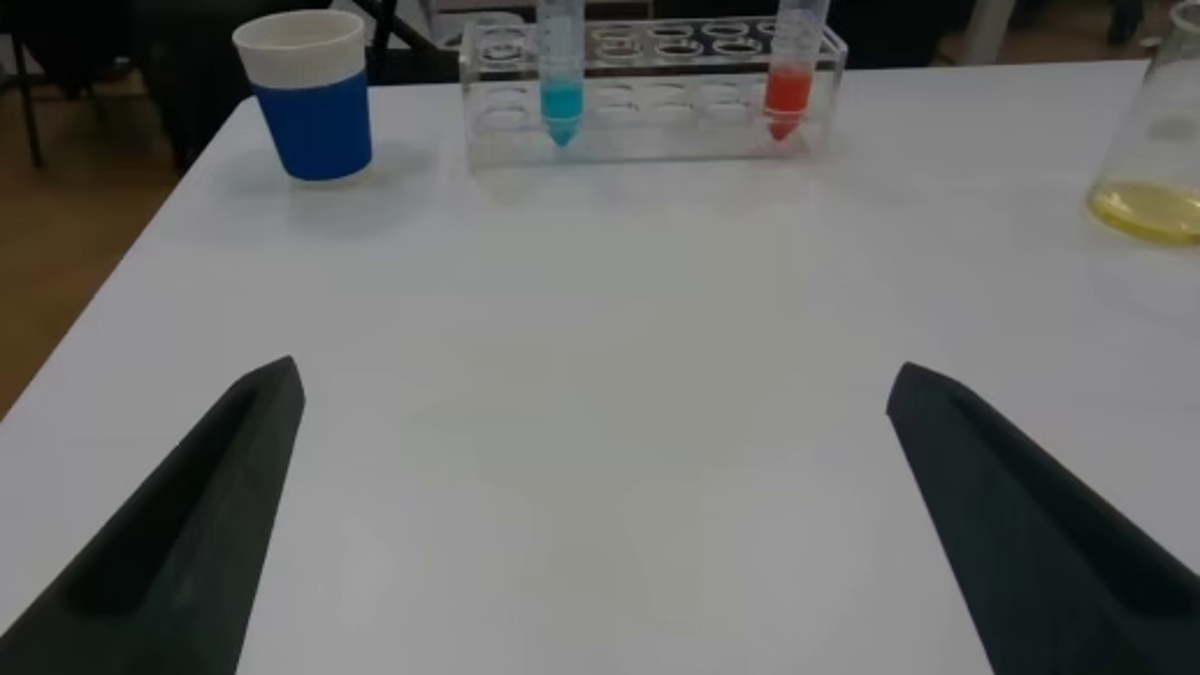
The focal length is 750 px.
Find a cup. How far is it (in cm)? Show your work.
Location: (309, 93)
Edges: (258, 99), (364, 92)
Span in the image = √((364 - 258)² + (99 - 92)²) = 106 px
Actual span ≈ 6.3 cm
Distance from the camera = focal length × actual span / span in the image = 750 × 6.3 / 106 = 44.6 cm
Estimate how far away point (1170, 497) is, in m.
0.282
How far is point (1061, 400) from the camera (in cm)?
32.3
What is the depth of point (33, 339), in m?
1.598
